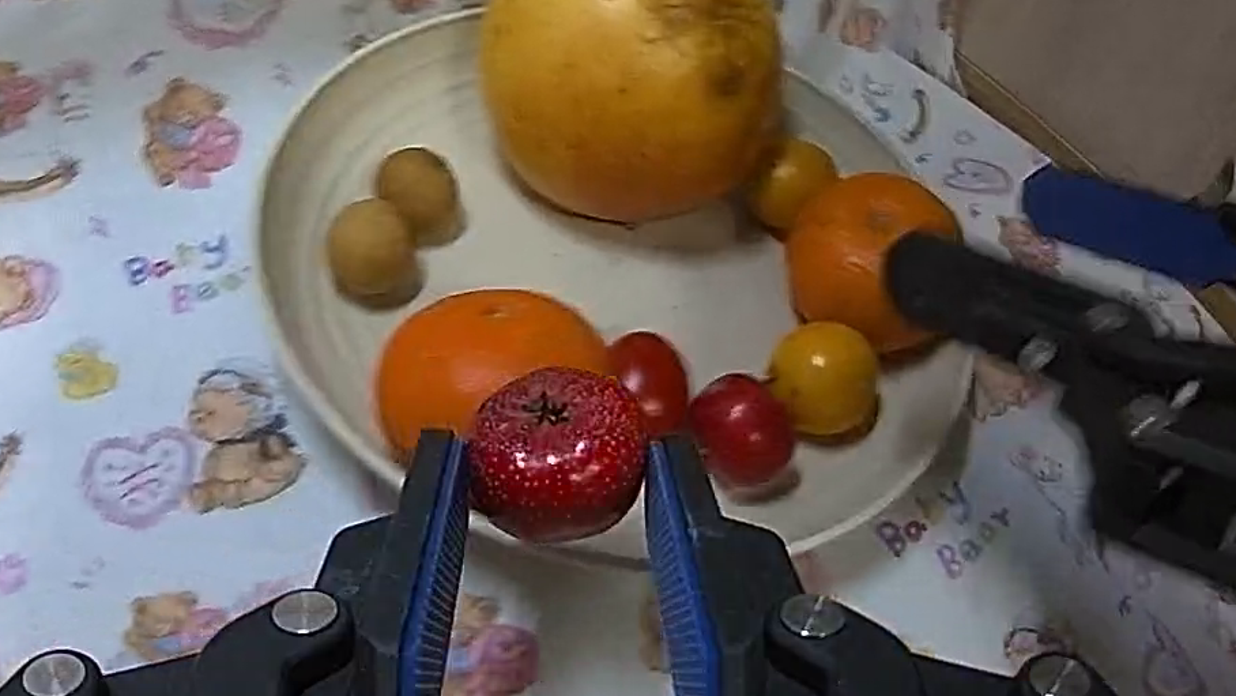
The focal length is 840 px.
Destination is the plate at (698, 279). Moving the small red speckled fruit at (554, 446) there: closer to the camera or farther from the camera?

Farther

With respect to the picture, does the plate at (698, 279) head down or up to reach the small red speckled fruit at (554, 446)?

Down

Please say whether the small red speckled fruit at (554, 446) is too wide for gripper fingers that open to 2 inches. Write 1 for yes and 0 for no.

0

